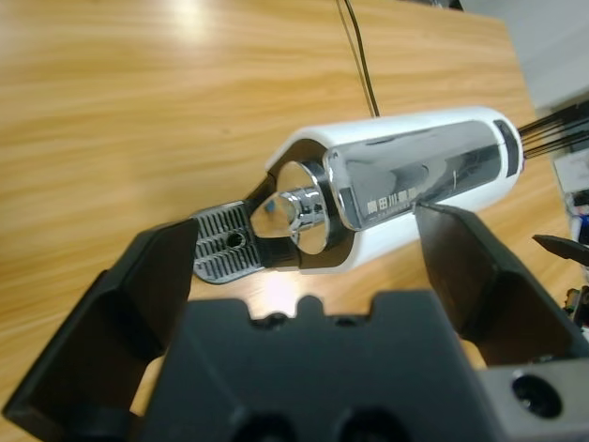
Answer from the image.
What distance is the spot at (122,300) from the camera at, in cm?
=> 7.4 cm
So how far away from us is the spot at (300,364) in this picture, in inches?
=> 1.7 in
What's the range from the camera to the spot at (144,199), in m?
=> 0.305 m
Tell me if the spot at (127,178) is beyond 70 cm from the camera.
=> No
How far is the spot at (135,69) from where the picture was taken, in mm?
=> 327 mm
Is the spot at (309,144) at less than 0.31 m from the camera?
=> Yes
